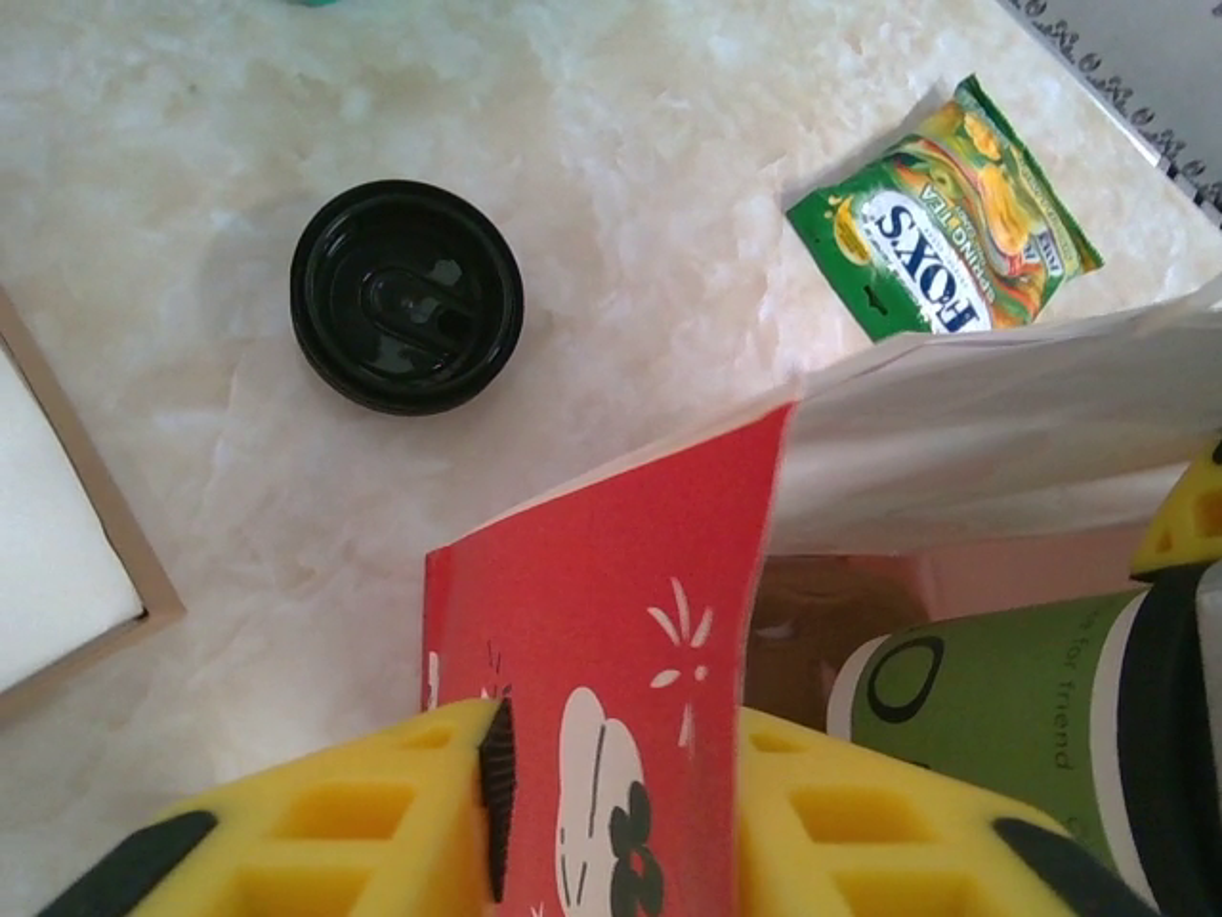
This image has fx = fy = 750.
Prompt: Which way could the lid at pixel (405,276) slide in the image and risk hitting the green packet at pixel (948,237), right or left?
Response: right

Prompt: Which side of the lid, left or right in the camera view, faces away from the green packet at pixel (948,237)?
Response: left

